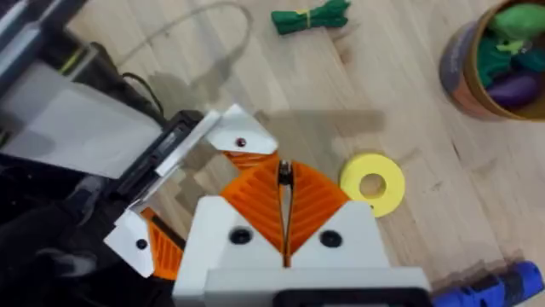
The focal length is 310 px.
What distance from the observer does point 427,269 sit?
46.5 centimetres

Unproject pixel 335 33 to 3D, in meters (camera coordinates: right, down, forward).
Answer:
(0.079, -0.155, 0.418)

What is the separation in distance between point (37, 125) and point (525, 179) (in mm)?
560

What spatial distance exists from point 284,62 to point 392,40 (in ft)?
0.481

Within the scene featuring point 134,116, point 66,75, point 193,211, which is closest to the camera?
point 66,75

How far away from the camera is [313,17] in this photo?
39.6cm

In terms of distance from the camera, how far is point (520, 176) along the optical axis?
0.441 m

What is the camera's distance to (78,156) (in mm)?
210

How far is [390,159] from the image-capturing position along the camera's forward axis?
42.8 cm

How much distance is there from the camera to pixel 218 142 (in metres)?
0.262

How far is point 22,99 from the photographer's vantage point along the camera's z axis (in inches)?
6.23

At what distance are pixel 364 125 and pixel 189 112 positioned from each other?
263 mm

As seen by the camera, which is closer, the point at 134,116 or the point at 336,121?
the point at 134,116

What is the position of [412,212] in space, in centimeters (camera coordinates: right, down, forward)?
(19.8, 9.3, 45.2)

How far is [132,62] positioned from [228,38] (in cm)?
13.8

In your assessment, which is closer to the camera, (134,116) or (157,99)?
(134,116)

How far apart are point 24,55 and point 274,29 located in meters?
0.325

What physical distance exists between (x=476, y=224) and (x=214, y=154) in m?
0.394

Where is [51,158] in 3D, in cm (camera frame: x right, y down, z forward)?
(-14.2, 0.6, 19.6)

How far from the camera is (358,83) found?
0.427m

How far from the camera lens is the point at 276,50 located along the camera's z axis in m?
0.422

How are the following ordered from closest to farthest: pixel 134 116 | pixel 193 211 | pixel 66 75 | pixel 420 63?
pixel 66 75 < pixel 134 116 < pixel 420 63 < pixel 193 211

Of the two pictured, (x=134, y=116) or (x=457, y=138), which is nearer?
(x=134, y=116)
